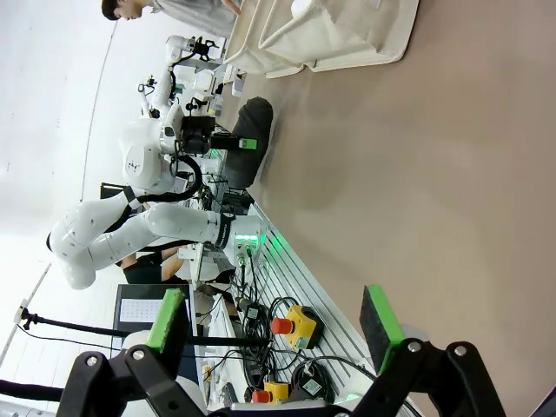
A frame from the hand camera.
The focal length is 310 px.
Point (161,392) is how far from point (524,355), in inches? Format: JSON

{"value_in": 9.4}

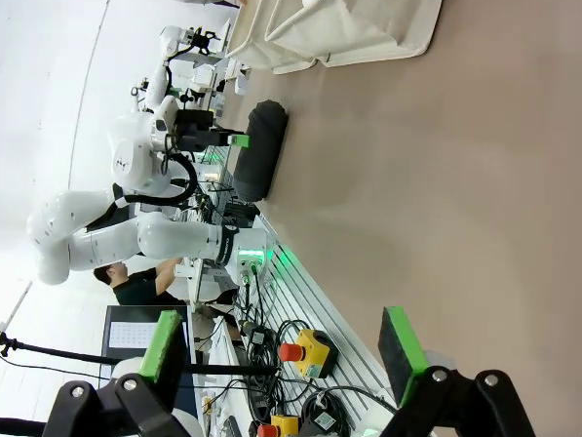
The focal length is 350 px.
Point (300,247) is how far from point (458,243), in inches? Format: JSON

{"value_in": 12.4}

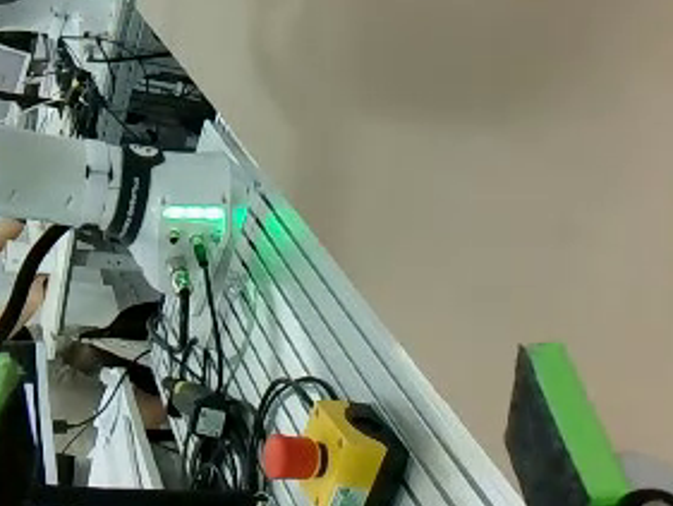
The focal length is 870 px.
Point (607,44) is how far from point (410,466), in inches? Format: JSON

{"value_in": 17.4}

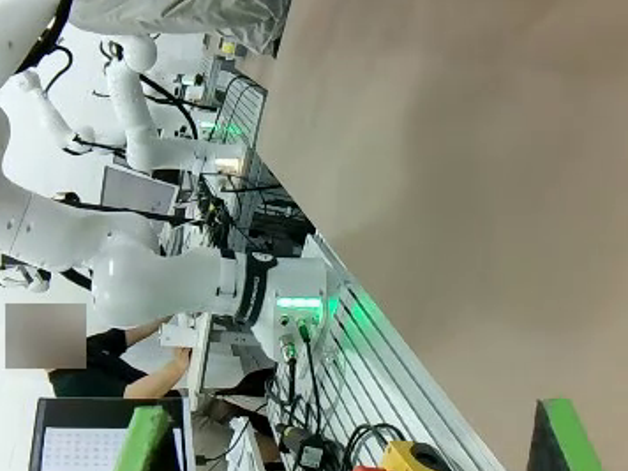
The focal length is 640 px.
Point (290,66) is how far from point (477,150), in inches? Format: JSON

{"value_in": 26.3}

